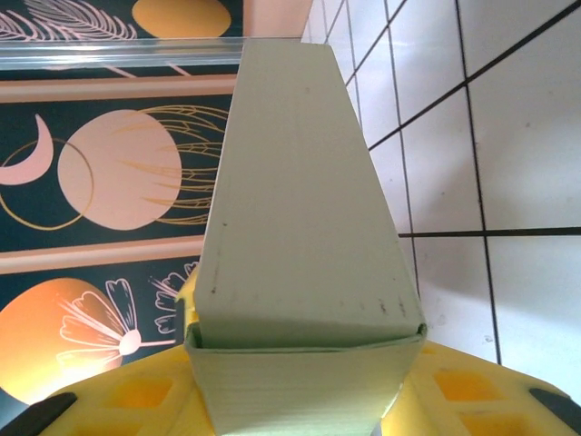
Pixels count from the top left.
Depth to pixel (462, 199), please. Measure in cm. 25.1cm
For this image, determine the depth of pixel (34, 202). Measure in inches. 28.7in
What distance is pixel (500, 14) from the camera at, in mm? 201mm
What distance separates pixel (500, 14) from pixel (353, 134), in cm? 16.8cm
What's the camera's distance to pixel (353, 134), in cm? 10.2cm
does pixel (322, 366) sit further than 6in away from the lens No
